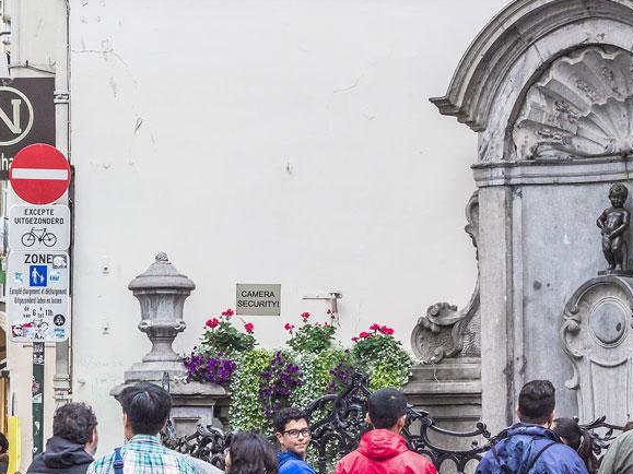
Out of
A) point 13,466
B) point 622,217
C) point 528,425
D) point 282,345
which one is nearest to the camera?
point 528,425

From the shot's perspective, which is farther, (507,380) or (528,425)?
(507,380)

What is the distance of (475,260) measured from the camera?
64.1ft

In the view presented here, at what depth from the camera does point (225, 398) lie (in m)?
16.7

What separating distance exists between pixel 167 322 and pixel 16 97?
14.8 ft

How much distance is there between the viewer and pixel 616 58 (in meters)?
16.5

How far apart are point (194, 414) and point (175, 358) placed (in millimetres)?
492

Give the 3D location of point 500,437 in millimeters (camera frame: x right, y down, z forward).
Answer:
(921, 1006, 10363)

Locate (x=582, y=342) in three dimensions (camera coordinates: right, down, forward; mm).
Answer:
(2111, 838, 16426)

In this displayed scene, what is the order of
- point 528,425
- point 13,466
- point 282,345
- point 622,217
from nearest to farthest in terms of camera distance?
1. point 528,425
2. point 13,466
3. point 622,217
4. point 282,345

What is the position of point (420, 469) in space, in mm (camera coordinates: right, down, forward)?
(507, 1134, 10081)

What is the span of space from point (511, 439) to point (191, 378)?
816 centimetres

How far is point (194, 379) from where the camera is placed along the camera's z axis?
1769 centimetres

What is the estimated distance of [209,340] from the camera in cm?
1885

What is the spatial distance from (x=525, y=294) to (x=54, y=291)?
493cm

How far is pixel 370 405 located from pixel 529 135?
709 cm

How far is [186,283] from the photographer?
649 inches

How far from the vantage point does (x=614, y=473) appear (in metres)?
9.44

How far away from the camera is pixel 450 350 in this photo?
17.4 metres

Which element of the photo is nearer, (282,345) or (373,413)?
(373,413)

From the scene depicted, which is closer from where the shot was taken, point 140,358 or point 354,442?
point 354,442

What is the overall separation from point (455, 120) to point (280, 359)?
3.06m

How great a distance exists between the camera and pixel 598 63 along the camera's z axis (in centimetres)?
1664
